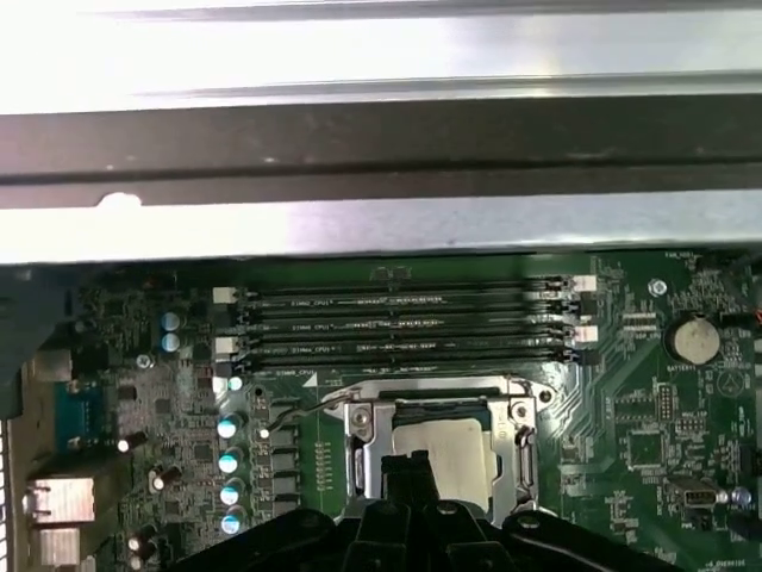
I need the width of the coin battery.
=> About 2.2 centimetres
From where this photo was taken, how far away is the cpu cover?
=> About 20.4 centimetres
